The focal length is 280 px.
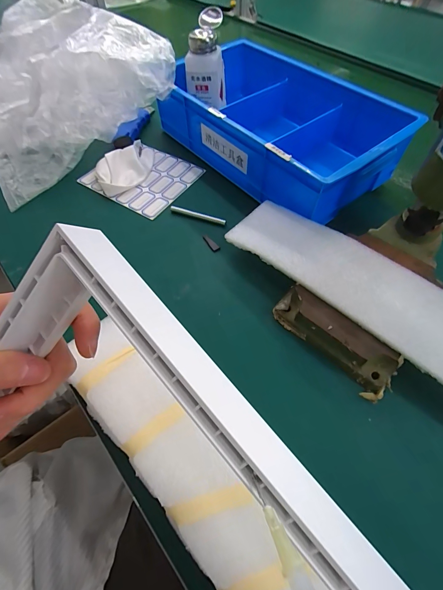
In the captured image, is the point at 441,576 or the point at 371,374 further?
the point at 371,374

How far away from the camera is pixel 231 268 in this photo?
343mm

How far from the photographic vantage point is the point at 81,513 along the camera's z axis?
33.3 centimetres

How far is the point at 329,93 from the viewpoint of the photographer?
1.360ft

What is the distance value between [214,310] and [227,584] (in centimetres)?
21.4

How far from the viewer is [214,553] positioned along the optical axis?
18.0 cm

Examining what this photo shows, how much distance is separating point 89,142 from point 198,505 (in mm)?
463

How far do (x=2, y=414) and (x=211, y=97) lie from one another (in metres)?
0.472

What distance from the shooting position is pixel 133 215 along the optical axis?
0.391m

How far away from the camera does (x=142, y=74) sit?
37.4 centimetres

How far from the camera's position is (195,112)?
0.391 m

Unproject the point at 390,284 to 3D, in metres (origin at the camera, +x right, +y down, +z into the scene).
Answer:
(0.163, -0.011, 0.275)

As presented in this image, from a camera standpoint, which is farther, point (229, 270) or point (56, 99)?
point (56, 99)

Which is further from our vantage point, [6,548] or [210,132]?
[210,132]

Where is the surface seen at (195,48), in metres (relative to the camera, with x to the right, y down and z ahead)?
(-0.037, -0.341, 0.394)

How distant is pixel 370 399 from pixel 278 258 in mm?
159

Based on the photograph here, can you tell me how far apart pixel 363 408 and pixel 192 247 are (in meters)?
0.256

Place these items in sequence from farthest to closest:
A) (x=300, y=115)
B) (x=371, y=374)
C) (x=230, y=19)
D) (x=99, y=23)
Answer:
1. (x=230, y=19)
2. (x=300, y=115)
3. (x=99, y=23)
4. (x=371, y=374)

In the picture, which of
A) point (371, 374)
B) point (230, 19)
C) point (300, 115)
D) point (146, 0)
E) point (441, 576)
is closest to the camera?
point (441, 576)

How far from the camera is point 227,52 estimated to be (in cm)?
47.3

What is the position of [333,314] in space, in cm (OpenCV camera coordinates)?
(10.7, 1.8, 27.1)

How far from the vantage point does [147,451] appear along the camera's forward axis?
20.7 cm

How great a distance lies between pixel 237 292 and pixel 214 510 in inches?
7.94
